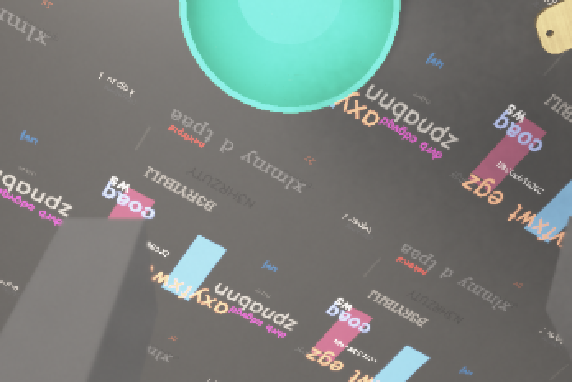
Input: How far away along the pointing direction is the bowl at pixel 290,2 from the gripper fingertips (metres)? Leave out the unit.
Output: 0.234
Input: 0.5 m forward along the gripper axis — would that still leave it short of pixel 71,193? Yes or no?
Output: No.
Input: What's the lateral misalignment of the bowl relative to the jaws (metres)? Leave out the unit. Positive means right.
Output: -0.010
